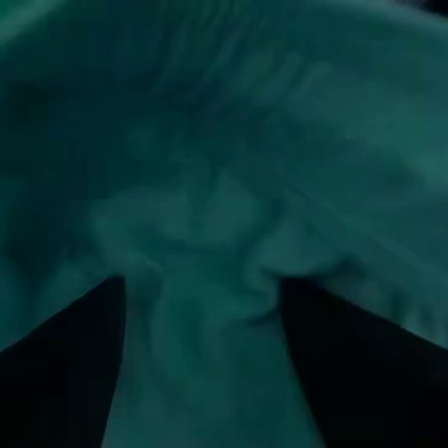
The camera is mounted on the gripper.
Prompt: How far apart are the fingertips and the cloth at column 197, row 269? Answer in centimetres.
Response: 2.1cm

